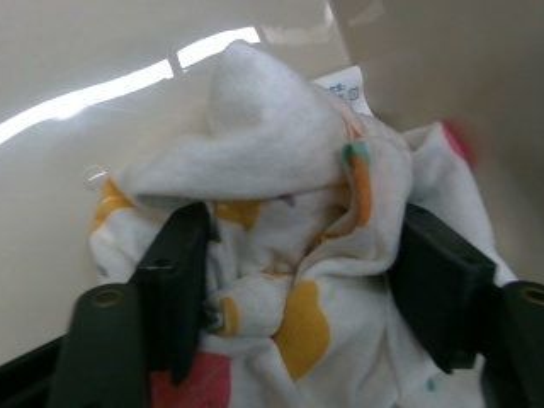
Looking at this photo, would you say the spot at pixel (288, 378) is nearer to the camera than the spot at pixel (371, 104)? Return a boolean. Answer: True
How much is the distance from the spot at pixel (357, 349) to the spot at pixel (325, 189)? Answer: About 1.5 inches, straight-line.
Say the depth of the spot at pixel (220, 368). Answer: Approximately 3.4 inches.
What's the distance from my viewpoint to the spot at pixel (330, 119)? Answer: Its depth is about 3.5 inches.
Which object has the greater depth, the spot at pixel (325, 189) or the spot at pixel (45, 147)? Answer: The spot at pixel (45, 147), it's more distant.
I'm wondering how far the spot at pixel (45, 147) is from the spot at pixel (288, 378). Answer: About 4.4 inches, straight-line.
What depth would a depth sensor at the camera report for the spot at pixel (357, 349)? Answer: About 3.4 inches.
